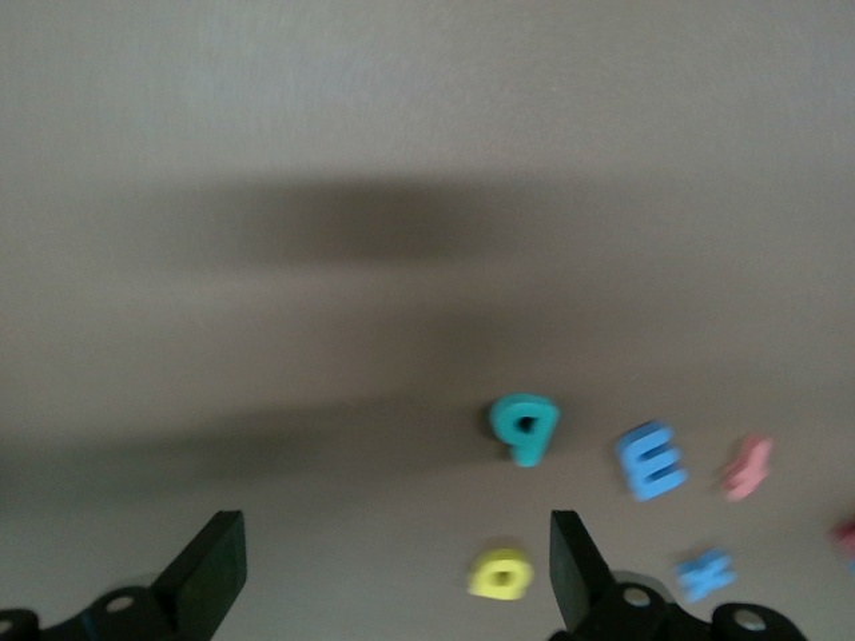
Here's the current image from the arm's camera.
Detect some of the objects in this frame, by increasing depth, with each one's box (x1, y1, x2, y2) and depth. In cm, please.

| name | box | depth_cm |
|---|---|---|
| blue letter E | [616, 421, 688, 501] | 24.5 |
| pink letter magnet | [723, 434, 772, 501] | 25.3 |
| blue letter X | [676, 549, 736, 602] | 27.7 |

